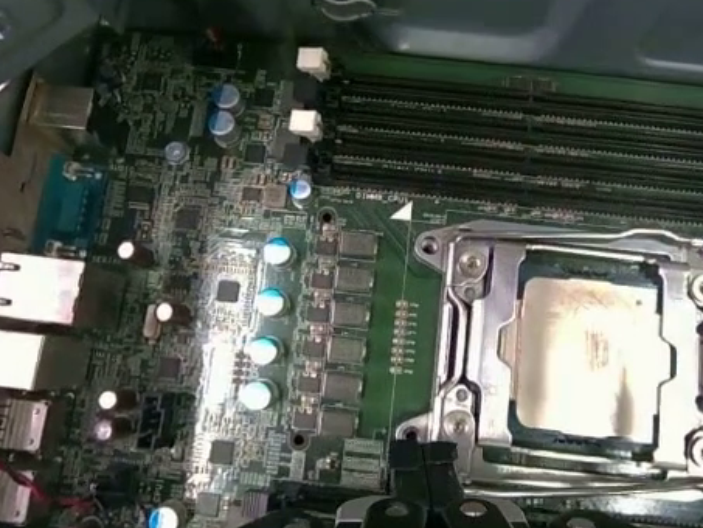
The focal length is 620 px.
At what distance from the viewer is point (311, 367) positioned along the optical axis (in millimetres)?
182

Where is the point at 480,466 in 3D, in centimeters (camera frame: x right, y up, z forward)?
(3.6, -5.7, 17.5)

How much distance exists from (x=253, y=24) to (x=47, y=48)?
0.215 feet

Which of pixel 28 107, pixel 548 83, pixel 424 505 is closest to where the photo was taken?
pixel 424 505

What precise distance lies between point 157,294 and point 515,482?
11.8cm

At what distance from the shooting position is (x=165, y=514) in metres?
0.170

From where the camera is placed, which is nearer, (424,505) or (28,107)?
(424,505)

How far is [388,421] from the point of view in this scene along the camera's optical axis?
0.180 metres

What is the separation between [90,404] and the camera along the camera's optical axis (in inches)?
7.16

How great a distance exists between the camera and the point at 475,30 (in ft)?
0.618

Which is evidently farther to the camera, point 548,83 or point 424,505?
point 548,83

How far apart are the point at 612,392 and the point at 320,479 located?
0.086 metres

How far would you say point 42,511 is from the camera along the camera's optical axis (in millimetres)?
170

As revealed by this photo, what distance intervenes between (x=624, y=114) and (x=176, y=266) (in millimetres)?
148

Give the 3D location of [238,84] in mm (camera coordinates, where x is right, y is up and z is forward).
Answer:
(-37, 58, 198)

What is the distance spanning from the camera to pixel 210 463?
18.0cm

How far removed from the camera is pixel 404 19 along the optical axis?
0.188 m
